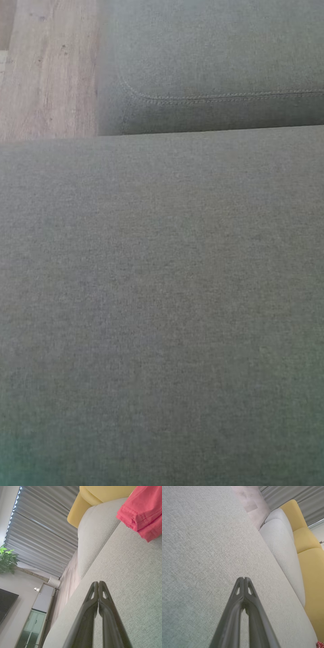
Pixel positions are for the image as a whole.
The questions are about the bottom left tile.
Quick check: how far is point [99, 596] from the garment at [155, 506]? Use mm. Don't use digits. one hundred forty-nine millimetres
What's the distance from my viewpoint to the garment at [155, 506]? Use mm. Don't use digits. one hundred forty-one millimetres
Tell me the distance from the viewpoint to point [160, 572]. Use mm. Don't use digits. one hundred forty-nine millimetres
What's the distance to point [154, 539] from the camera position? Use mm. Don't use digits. one hundred eighty-seven millimetres
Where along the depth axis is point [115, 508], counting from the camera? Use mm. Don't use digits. six hundred millimetres
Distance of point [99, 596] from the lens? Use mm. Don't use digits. eighty millimetres
